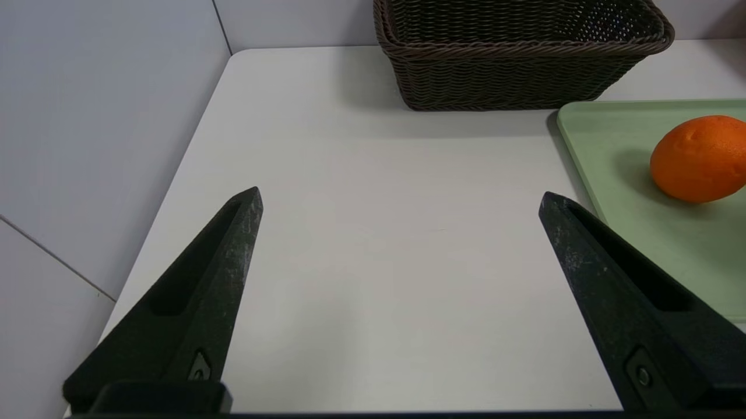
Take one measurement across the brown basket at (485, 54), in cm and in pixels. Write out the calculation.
Physical size: about 25.2 cm
Opposite edges: (387, 55), (648, 55)
Size in the image = 648 - 387 = 261 px
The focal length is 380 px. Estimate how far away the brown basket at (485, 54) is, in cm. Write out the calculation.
Distance = focal length * physical size / size in the image = 380 * 25.2 / 261 = 36.7 cm
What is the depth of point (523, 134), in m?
0.424
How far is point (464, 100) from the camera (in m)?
0.439
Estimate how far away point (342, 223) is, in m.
0.356
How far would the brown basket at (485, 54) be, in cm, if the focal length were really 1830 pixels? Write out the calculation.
Distance = focal length * physical size / size in the image = 1830 * 25.2 / 261 = 176.7 cm
